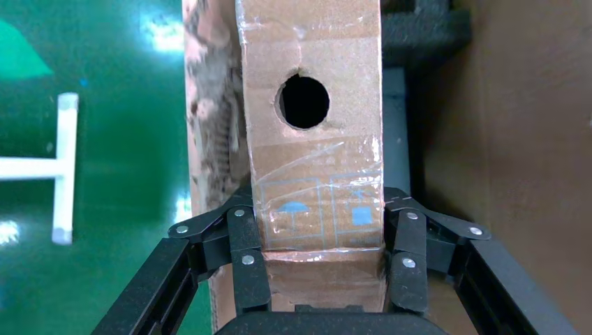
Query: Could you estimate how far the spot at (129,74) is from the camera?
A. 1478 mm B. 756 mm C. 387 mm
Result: C
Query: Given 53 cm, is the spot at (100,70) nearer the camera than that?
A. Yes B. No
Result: A
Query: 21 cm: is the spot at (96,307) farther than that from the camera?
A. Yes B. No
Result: A
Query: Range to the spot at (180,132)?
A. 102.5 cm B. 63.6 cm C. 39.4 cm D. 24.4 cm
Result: C
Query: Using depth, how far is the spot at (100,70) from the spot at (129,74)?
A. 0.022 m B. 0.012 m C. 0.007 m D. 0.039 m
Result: D
